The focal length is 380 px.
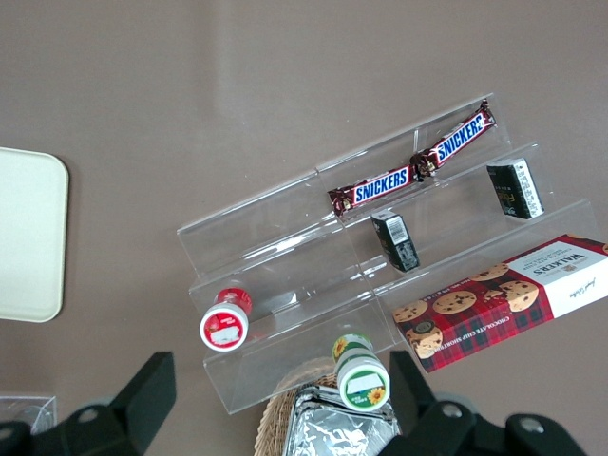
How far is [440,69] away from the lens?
56.6 cm

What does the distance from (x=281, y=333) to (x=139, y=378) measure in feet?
1.262

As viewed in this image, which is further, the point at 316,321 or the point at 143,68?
the point at 143,68

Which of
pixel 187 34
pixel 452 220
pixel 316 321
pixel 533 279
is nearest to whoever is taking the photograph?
pixel 533 279

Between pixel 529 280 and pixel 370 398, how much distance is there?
0.653 feet

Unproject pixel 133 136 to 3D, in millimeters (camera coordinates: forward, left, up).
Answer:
(550, 256, 129)

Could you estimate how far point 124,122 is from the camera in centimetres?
54.7

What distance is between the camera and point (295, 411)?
1.710ft

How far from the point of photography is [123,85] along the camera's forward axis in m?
0.542

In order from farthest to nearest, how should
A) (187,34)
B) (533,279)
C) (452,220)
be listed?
1. (452,220)
2. (187,34)
3. (533,279)

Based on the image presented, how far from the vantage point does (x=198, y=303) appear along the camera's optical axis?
55.9 cm

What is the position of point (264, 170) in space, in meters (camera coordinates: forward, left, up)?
(0.567, 0.068, 0.082)

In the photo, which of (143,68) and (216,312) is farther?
(143,68)

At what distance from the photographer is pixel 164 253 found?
22.60 inches

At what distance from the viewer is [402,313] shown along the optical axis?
1.453 ft

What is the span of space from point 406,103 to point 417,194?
0.139 m

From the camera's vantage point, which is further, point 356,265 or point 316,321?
point 356,265

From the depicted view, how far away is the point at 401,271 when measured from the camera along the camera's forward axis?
0.465 meters

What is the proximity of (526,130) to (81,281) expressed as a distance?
71.7 cm

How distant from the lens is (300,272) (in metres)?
0.591

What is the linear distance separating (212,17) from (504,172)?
0.448 m

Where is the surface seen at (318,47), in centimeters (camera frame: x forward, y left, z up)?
(54.9, -1.3, 25.7)

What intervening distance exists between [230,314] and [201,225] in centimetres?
21.9
